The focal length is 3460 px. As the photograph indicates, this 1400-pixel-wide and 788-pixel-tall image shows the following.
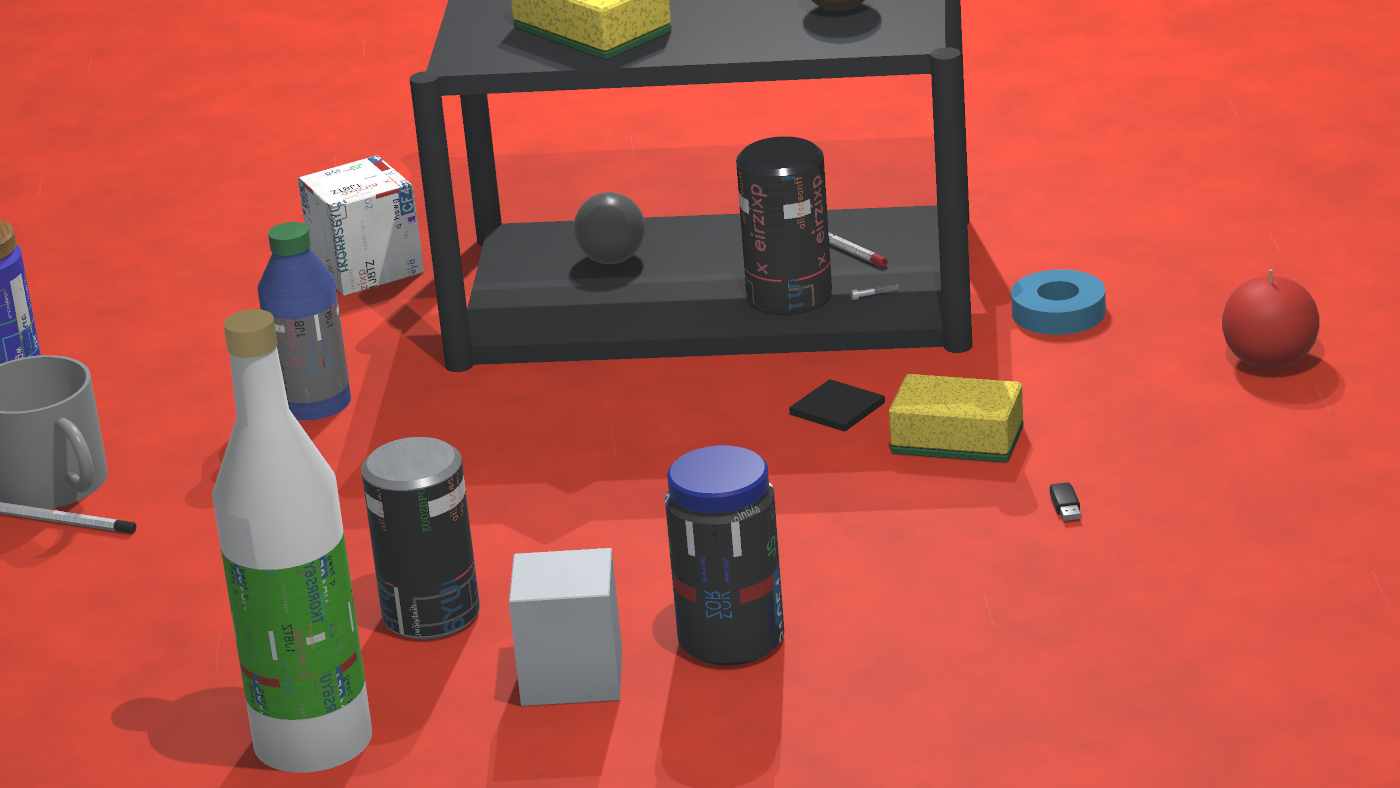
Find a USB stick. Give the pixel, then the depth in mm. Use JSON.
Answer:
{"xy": [1065, 501], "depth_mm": 2379}

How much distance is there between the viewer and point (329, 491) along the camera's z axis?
6.911 feet

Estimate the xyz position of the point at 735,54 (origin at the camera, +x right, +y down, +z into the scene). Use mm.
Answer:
(26, -247, 2519)

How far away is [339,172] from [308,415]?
0.909 feet

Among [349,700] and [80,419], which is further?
[80,419]

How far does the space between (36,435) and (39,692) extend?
0.825 feet

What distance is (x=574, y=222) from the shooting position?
272.3 centimetres

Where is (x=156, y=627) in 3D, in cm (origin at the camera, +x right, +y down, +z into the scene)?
(-36.8, 15.8, 234.0)

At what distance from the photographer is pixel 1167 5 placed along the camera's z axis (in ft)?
10.34

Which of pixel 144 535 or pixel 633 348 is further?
pixel 633 348

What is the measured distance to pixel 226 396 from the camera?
2.62 m

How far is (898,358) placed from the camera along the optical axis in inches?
102.23

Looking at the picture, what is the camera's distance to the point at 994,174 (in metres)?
2.87

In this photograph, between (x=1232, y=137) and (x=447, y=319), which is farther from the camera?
(x=1232, y=137)

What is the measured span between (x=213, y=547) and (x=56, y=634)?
13.9cm

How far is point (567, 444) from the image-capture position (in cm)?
251.9

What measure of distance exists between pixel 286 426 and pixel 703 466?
0.28m

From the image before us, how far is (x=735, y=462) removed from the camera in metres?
2.21
